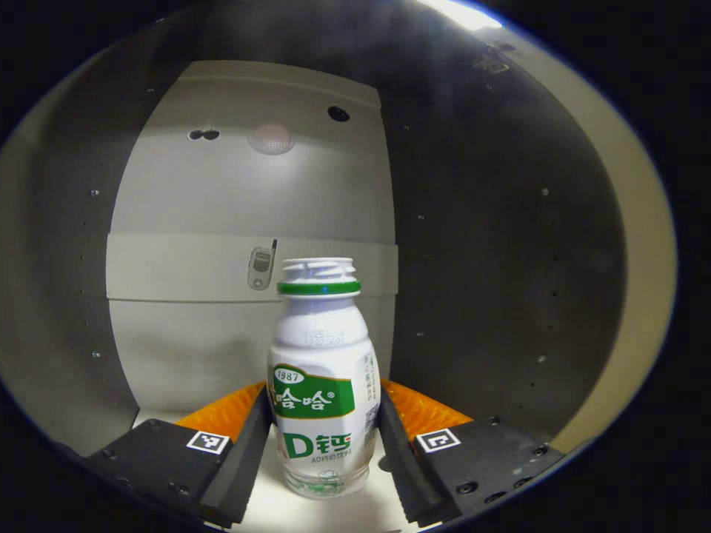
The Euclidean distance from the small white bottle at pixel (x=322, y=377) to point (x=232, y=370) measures 7.4 inches.
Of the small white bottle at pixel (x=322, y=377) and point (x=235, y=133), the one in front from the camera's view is the small white bottle at pixel (x=322, y=377).
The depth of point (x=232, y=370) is 8.4 inches.
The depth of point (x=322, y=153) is 10.8 inches.
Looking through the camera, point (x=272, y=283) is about 9.4 inches away.
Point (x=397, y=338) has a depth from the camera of 12.6 inches.
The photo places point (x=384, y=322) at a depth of 12.6 inches.
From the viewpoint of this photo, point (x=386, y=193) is 12.7 inches away.
